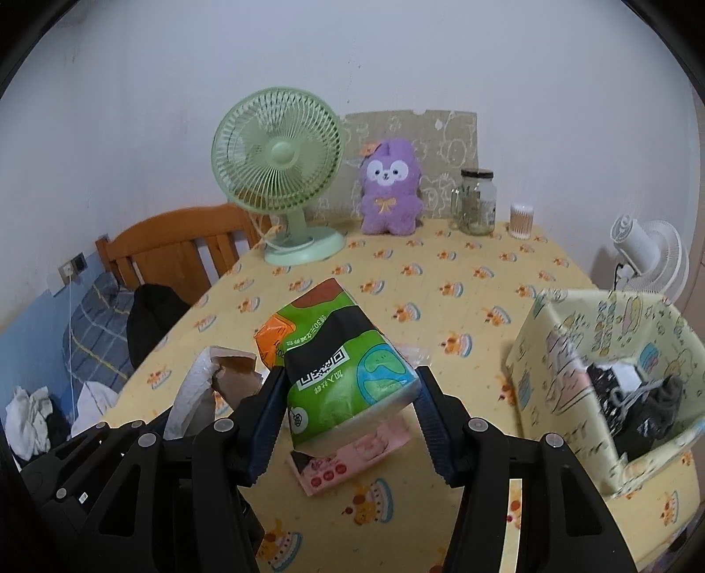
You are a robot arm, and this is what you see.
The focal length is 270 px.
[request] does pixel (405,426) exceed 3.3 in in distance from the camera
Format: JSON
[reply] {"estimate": true}
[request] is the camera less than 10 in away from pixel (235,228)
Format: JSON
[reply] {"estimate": false}
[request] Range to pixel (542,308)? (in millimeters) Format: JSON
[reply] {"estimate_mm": 163}
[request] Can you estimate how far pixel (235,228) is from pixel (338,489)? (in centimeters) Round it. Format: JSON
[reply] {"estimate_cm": 72}
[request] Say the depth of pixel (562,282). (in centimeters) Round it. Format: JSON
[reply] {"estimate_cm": 35}
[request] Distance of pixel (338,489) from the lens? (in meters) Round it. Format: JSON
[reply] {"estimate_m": 0.17}
